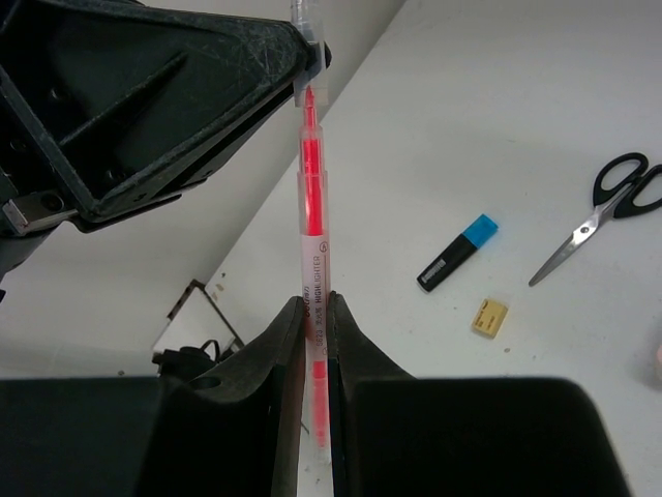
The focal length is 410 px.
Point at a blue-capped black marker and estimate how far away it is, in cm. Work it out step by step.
Position in the image: (457, 252)
Opposite edges: (420, 286), (492, 221)
Apparent span = √((492 − 420)² + (286 − 221)²) = 97 px
Actual span ≈ 10.5 cm
Depth = focal length × actual span / apparent span = 410 × 10.5 / 97 = 44.4 cm
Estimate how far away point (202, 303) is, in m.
0.754
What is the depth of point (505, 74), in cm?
54.2
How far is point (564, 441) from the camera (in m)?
0.030
